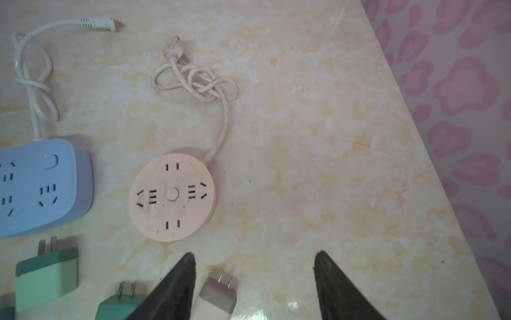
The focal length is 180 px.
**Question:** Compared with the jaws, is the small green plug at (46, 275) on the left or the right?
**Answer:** Left

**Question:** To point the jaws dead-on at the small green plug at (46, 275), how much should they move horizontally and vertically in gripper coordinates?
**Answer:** Left: 214mm, down: 95mm

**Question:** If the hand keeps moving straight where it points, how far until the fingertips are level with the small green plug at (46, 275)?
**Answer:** Approximately 56mm

